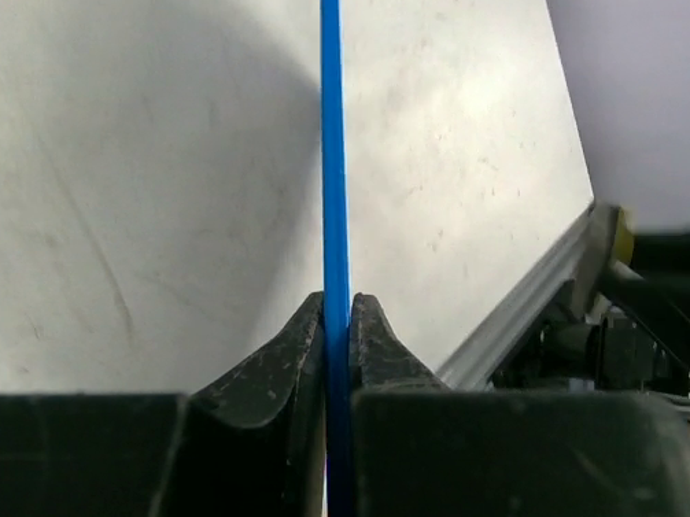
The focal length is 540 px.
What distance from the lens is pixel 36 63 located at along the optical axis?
27.4 cm

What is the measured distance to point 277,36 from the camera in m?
0.375

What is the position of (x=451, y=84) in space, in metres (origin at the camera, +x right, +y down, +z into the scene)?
(0.104, -0.168, 0.512)

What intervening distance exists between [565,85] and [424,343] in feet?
1.396

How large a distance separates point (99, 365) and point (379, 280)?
220mm

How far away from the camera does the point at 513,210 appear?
1.920 feet

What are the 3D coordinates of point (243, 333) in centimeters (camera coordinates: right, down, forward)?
(-6.5, 4.9, 35.3)

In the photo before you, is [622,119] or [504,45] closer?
[504,45]

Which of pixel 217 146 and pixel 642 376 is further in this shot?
pixel 642 376

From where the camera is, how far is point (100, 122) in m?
0.295

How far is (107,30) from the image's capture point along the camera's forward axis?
298 millimetres

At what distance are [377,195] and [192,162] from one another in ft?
0.530

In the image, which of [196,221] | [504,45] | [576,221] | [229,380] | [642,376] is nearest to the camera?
[229,380]

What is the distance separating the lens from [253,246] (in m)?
0.359

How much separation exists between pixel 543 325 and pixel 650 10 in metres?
0.401

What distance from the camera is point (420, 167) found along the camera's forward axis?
47.6 centimetres

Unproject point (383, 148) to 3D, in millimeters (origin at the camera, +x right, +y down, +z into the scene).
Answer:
(32, -91, 444)

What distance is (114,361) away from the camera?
299mm

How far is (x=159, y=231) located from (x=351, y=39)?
22.1 centimetres

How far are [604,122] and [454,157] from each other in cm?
34.0

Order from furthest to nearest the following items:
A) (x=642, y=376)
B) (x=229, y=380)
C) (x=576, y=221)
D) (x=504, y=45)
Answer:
1. (x=576, y=221)
2. (x=504, y=45)
3. (x=642, y=376)
4. (x=229, y=380)

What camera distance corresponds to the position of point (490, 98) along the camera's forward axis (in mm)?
558

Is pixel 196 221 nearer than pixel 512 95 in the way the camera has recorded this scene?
Yes
